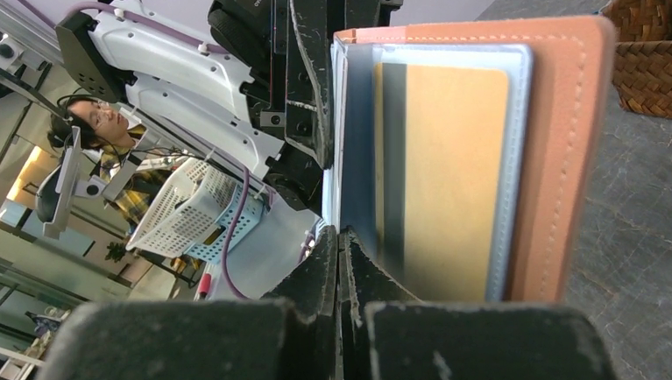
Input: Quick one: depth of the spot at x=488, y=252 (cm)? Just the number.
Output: 9.3
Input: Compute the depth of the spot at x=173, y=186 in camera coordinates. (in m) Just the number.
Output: 1.078
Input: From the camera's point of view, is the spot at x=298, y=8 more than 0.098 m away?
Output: yes
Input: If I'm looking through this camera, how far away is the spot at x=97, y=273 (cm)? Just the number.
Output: 514.7
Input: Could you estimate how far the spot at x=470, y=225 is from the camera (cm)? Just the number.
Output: 9.7
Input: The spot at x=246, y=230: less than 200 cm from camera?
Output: yes
